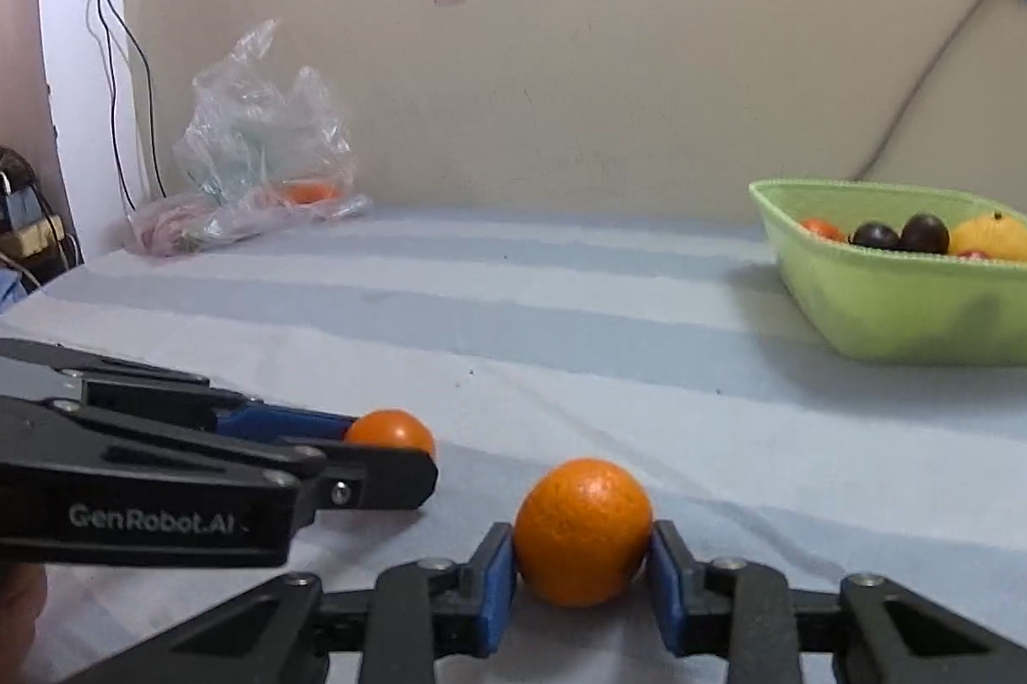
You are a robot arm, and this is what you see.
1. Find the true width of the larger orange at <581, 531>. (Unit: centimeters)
To fit around the larger orange at <581, 531>, the fingers should spread 3.0 centimeters.
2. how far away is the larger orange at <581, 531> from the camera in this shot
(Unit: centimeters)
Relative to the camera, the larger orange at <581, 531> sits at a depth of 12.9 centimeters.
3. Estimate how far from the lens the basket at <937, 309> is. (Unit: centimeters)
The camera sees the basket at <937, 309> at a depth of 22.5 centimeters.
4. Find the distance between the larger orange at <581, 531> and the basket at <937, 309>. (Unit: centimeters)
Taking depth into account, the larger orange at <581, 531> and the basket at <937, 309> are 18.4 centimeters apart.
